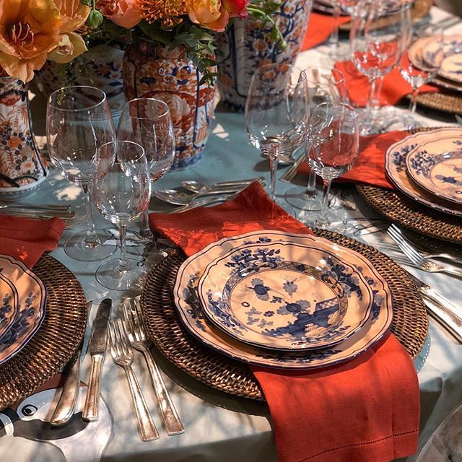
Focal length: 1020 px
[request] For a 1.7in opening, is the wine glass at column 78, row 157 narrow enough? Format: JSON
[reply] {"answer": false}
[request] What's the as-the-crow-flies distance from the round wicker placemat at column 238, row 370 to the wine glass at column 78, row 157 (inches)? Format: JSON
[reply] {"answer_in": 15}
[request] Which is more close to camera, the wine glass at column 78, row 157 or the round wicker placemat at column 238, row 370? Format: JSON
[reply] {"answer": "round wicker placemat"}
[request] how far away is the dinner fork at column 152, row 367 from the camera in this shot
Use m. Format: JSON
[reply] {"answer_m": 1.15}
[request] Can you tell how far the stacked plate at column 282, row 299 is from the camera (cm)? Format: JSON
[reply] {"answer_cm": 123}
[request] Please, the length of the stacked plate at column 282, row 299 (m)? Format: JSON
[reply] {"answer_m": 0.26}
